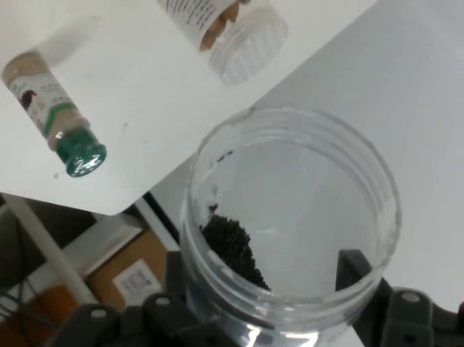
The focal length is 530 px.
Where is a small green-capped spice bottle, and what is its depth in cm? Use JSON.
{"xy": [66, 130], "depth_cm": 41.7}
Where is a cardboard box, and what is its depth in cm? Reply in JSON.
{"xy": [133, 275], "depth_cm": 139.4}
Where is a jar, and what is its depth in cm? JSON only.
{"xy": [239, 35], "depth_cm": 38.6}
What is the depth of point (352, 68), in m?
1.099
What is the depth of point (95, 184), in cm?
74.2
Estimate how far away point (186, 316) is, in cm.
13.5
